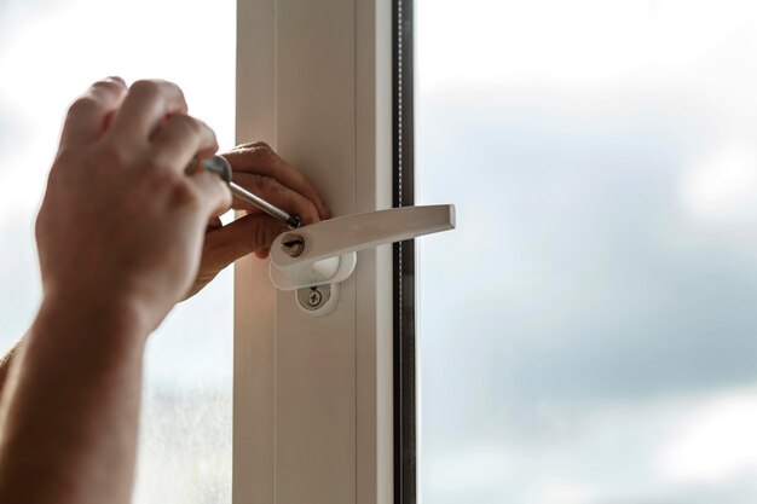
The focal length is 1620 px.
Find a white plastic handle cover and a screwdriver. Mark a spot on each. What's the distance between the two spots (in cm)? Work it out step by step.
White plastic handle cover: at (350, 241), depth ≈ 98.9 cm
Screwdriver: at (243, 192), depth ≈ 97.6 cm
Offset across the image ≈ 7.0 cm
Depth offset = 98.9 − 97.6 = 1.3 cm
Straight-line distance = √(offset across the image² + depth offset²) = √(7.0² + 1.3²) = 7.1 cm
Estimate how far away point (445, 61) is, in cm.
106.0
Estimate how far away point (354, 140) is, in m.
1.062
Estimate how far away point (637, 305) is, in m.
0.969
